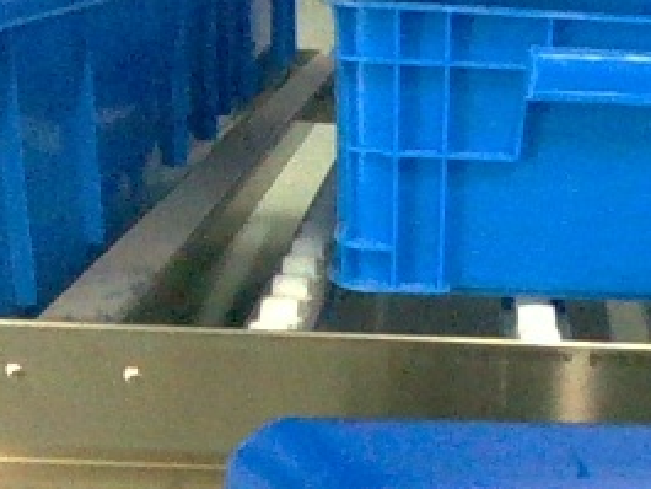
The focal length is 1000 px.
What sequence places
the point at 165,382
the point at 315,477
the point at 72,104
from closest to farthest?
the point at 315,477, the point at 165,382, the point at 72,104

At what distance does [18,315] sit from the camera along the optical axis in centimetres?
53.9

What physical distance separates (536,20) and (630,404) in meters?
0.199

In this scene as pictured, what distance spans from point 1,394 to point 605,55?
1.125ft

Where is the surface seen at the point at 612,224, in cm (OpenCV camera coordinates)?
(15.9, -1.1, 54.1)

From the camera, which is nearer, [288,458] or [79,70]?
[288,458]

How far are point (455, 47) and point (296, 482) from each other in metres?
0.460

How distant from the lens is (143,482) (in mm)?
520

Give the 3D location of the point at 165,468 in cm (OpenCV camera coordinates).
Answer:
(-8.0, 11.4, 51.7)

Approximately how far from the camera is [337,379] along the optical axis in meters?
0.486

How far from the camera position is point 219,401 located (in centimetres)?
49.9

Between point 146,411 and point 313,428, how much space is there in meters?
0.434

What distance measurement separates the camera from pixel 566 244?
548 millimetres

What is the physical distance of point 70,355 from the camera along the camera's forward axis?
50.1 cm

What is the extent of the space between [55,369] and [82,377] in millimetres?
13

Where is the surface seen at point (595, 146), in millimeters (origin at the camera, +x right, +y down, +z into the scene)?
(145, -53, 525)

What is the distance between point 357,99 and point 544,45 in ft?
0.333

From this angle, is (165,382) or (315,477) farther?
(165,382)

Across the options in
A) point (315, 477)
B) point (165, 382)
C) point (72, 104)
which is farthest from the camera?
point (72, 104)

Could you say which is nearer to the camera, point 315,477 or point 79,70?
point 315,477

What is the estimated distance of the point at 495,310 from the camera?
0.571 metres

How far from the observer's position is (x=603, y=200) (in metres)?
0.536

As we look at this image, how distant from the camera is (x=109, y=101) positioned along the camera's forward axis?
64.4 cm
